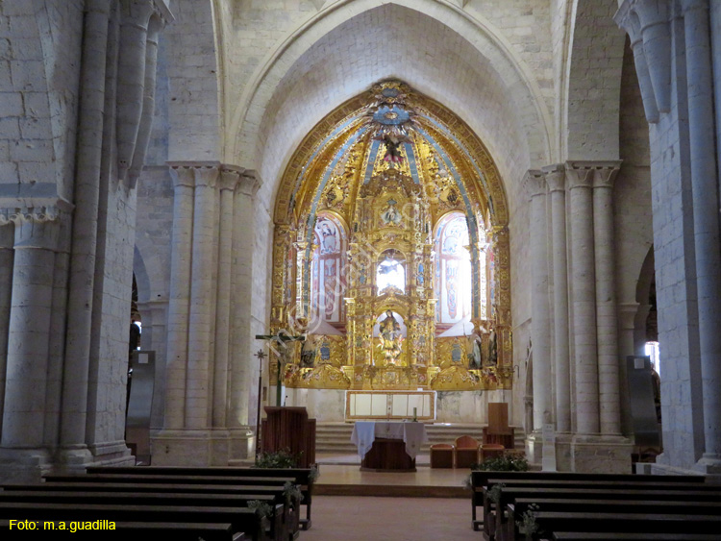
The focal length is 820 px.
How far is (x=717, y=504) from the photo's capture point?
230 inches

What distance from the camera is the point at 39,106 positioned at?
859 centimetres

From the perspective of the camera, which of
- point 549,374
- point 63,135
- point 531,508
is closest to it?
point 531,508

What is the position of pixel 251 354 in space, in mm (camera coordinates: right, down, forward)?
(-2409, 1847, 18203)

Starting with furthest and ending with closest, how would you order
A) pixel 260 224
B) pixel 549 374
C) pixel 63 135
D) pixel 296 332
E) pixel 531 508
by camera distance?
1. pixel 296 332
2. pixel 260 224
3. pixel 549 374
4. pixel 63 135
5. pixel 531 508

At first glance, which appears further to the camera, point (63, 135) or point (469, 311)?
point (469, 311)

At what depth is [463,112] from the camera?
70.7 ft

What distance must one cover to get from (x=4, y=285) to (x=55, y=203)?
102 cm

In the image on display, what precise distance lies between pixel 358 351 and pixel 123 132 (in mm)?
16225

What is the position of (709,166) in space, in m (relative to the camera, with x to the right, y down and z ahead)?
(3.64, -1.08, 8.58)

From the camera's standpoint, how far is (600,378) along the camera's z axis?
571 inches

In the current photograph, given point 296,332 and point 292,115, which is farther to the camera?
point 296,332

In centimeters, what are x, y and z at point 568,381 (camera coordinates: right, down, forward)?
(378, 201, 1496)

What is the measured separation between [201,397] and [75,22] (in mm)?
7924

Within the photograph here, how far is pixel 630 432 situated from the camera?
47.4 feet

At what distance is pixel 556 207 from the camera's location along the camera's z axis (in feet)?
50.9

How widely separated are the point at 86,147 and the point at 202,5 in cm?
705

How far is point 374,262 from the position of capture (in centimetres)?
2552

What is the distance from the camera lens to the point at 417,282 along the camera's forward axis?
83.4 ft

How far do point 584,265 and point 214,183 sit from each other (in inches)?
280

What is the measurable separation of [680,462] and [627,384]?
6027 mm

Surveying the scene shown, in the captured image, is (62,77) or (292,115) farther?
(292,115)

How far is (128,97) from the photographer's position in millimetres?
9414
